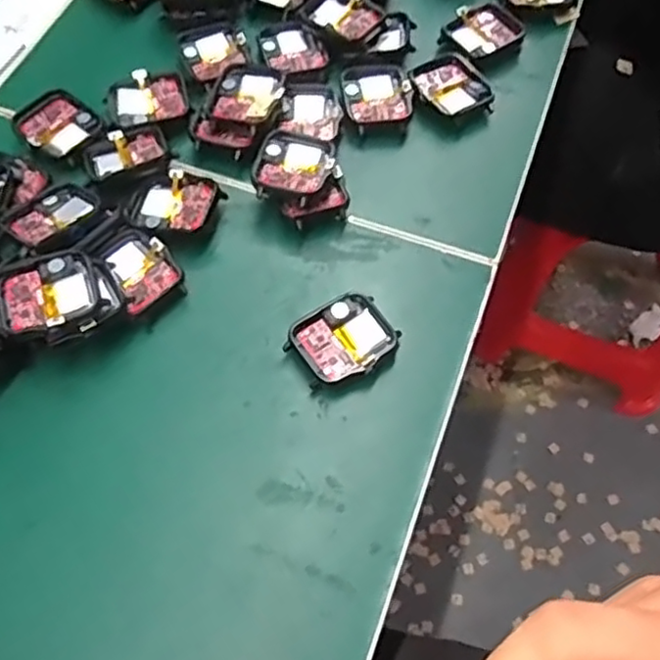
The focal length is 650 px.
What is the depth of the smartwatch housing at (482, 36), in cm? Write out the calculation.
Opposite edges: (440, 32), (525, 32)
Real size ≈ 5.1 cm
Size in the image = 525 - 440 = 85 px
Distance = focal length * real size / size in the image = 650 * 5.1 / 85 = 39.0 cm
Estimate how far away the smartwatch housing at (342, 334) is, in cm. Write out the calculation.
Opposite edges: (312, 384), (387, 321)
Real size ≈ 4.5 cm
Size in the image = sqrt((387 - 312)^2 + (384 - 321)^2) = 98 px
Distance = focal length * real size / size in the image = 650 * 4.5 / 98 = 29.8 cm
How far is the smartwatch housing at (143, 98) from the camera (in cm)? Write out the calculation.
Opposite edges: (107, 99), (188, 100)
Real size ≈ 4.5 cm
Size in the image = sqrt((188 - 107)^2 + (100 - 99)^2) = 81 px
Distance = focal length * real size / size in the image = 650 * 4.5 / 81 = 36.1 cm
